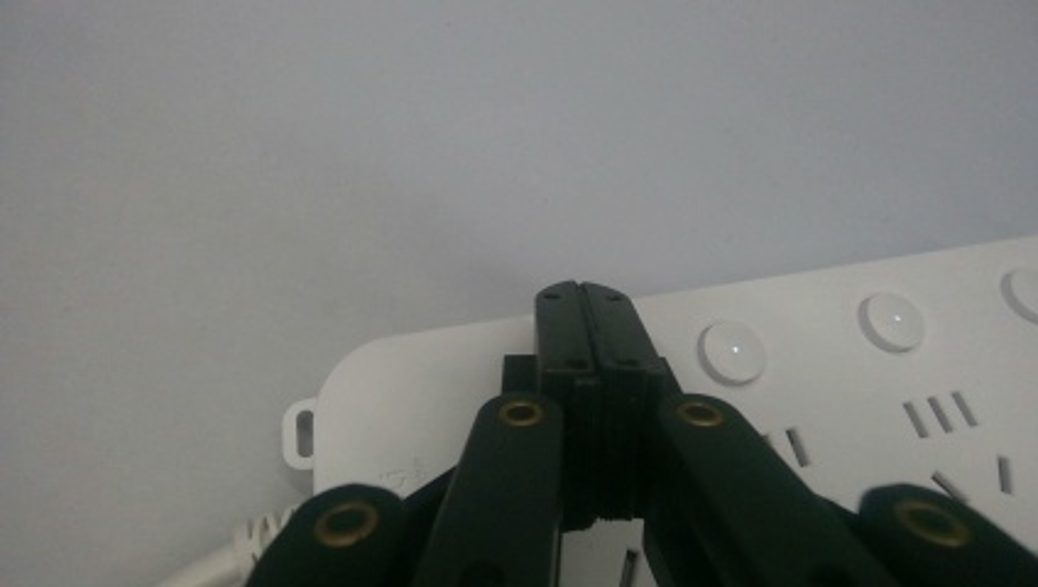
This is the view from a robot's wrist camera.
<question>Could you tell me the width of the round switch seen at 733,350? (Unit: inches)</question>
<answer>0.6 inches</answer>
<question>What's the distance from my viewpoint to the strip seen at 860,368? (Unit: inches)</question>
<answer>4.8 inches</answer>
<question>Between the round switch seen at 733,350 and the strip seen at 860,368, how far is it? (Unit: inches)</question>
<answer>1.2 inches</answer>
